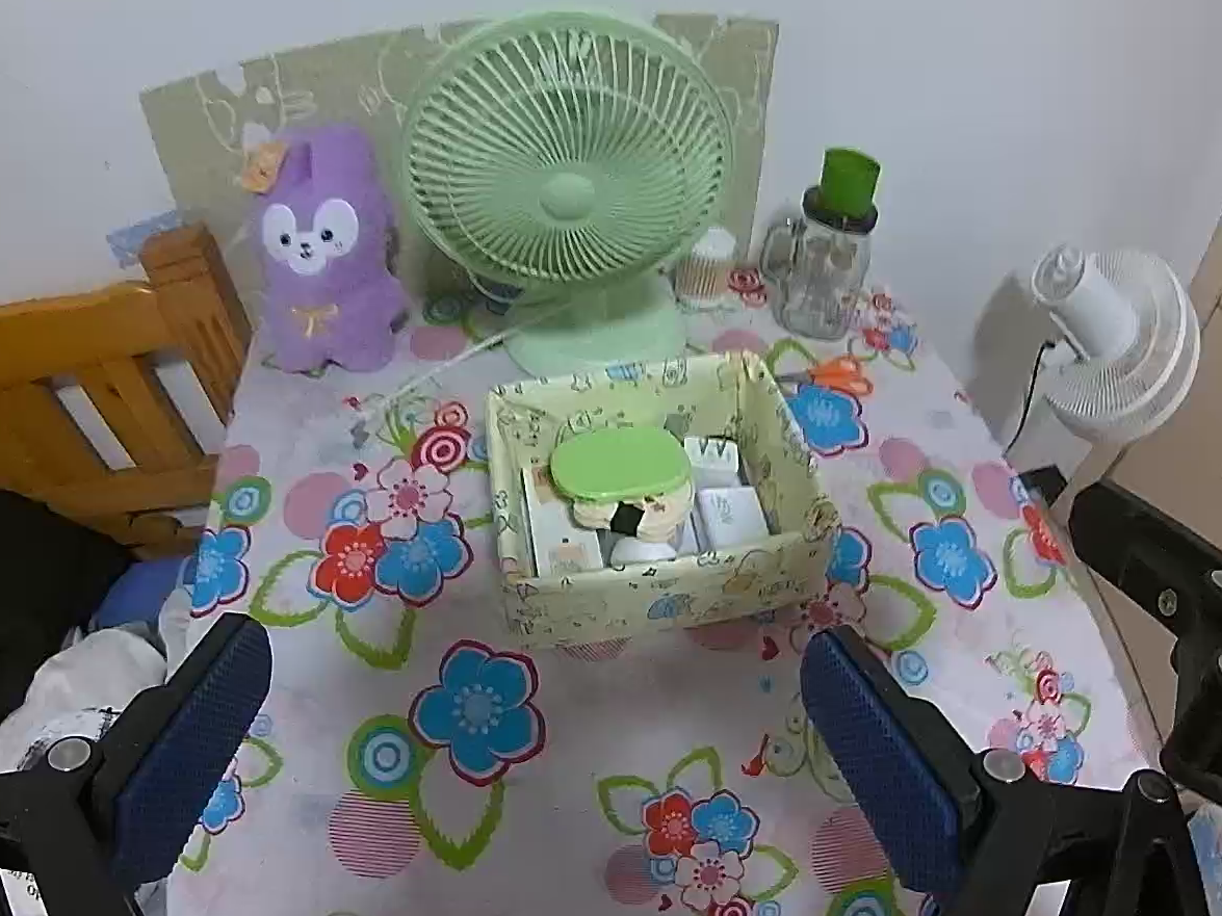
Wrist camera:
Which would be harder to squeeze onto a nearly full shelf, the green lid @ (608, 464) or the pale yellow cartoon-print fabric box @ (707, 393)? the pale yellow cartoon-print fabric box
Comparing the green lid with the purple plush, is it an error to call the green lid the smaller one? no
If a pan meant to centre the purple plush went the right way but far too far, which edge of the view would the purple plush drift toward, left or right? right
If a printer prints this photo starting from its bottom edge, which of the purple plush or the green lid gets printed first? the green lid
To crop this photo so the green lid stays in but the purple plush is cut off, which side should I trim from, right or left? left
